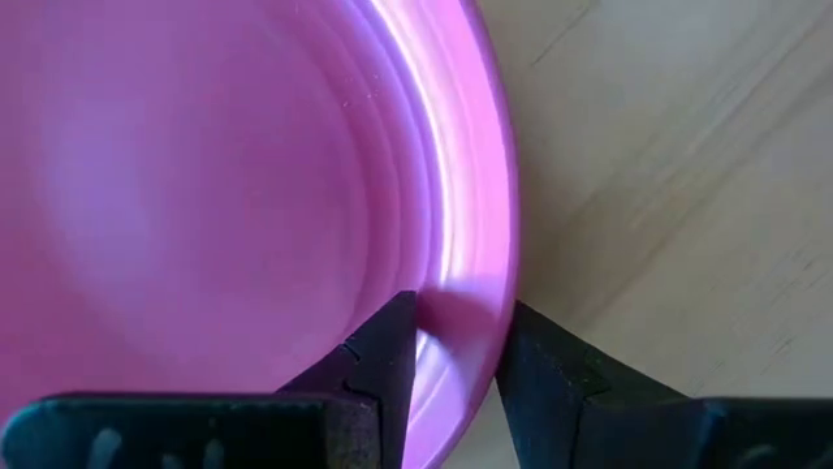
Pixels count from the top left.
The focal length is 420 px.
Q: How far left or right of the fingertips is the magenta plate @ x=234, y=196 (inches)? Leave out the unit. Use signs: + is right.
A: -2.3
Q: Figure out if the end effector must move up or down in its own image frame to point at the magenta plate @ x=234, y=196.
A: up
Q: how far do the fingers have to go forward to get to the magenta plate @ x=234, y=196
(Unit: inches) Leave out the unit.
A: 0.4
